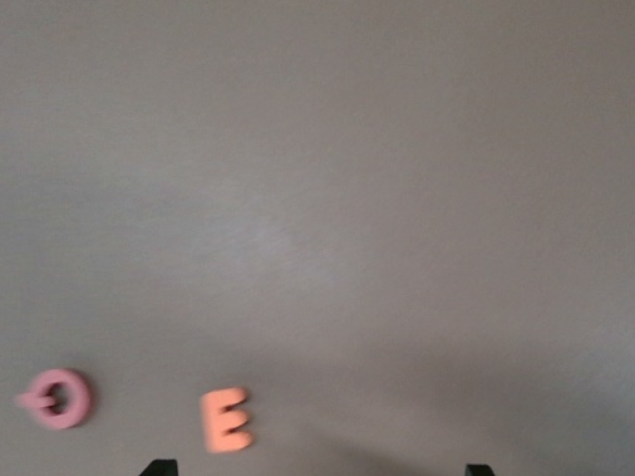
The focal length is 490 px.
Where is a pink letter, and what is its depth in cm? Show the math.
Pixel: (58, 398)
Edge pixels: (36, 376), (84, 420)
Span in the image = √((84 - 36)² + (420 - 376)²) = 65 px
True span ≈ 3.7 cm
Depth = focal length · true span / span in the image = 490 · 3.7 / 65 = 27.9 cm
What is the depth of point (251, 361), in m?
0.260
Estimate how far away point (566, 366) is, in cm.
24.6
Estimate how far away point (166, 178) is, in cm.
26.7
